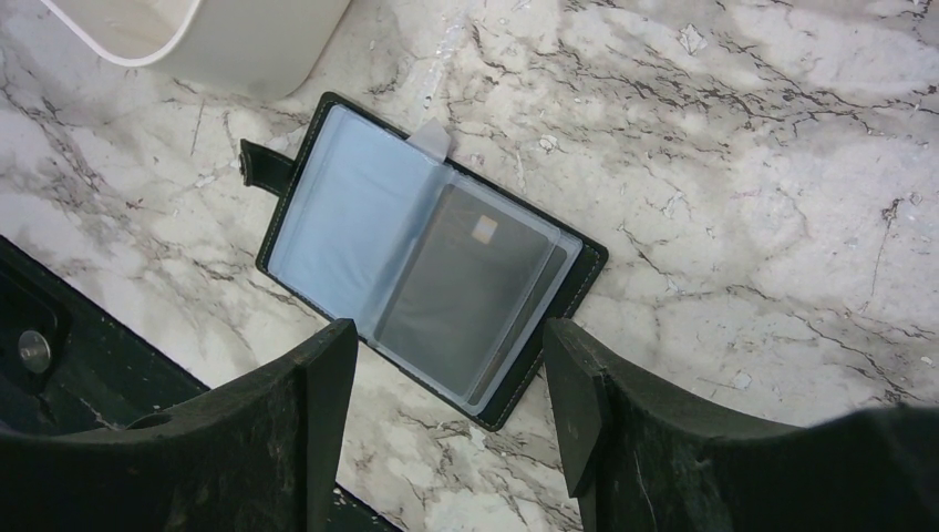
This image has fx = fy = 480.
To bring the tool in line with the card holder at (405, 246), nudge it left.
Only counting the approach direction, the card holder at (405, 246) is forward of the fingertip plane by 7.2 cm.
